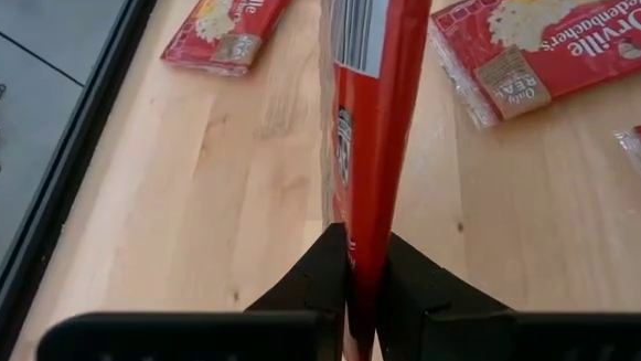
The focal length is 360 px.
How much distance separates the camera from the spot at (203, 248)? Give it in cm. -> About 23.7 cm
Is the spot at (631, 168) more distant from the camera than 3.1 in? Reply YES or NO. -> YES
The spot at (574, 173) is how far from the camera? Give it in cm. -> About 18.7 cm
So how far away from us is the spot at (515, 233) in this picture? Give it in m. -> About 0.183 m
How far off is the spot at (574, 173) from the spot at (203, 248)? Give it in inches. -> About 8.8 in
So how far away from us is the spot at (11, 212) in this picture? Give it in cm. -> About 160.4 cm
